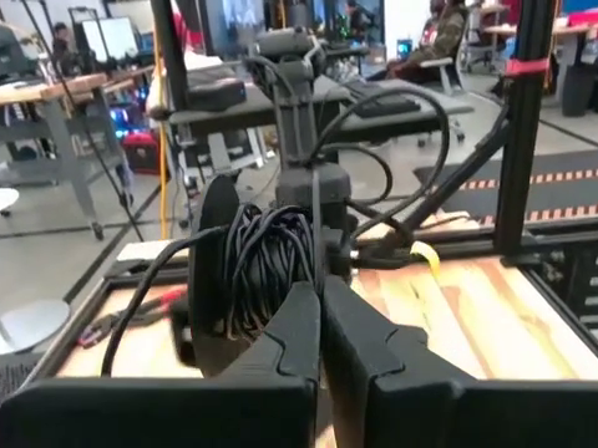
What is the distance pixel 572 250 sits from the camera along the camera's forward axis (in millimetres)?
729

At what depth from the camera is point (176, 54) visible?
99.8 cm

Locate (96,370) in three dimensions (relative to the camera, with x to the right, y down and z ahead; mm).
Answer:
(-297, 214, 574)

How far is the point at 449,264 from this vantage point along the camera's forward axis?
72.6 centimetres

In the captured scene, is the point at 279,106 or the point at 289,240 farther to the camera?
the point at 279,106

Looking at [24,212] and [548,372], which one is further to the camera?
[24,212]

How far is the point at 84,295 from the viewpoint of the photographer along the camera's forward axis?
7.147ft

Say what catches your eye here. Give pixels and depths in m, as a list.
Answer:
- small coil (264, 269): 0.123 m

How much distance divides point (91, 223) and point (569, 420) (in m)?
3.105

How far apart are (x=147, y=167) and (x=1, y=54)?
1533 millimetres

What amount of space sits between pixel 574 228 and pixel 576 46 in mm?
4418

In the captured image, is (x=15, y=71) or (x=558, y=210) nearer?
(x=558, y=210)

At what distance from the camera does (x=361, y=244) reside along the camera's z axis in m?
0.780

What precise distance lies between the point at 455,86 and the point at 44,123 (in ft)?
11.000

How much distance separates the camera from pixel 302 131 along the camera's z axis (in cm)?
43.2

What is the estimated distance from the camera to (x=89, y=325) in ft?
2.169

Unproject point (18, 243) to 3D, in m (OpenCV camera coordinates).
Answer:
(-2.081, 0.143, 2.883)

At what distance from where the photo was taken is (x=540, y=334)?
55.5 cm
